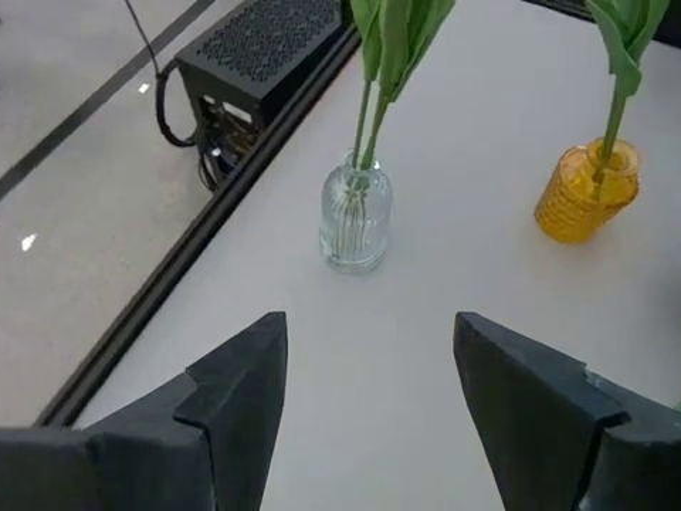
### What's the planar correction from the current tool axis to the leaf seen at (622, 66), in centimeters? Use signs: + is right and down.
(17, -7)

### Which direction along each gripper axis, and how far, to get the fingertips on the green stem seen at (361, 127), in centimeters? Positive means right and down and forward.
(1, -3, 25)

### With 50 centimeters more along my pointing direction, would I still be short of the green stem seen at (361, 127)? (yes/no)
no

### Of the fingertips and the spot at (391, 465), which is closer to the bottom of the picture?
the spot at (391, 465)

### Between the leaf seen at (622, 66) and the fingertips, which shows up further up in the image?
the leaf seen at (622, 66)

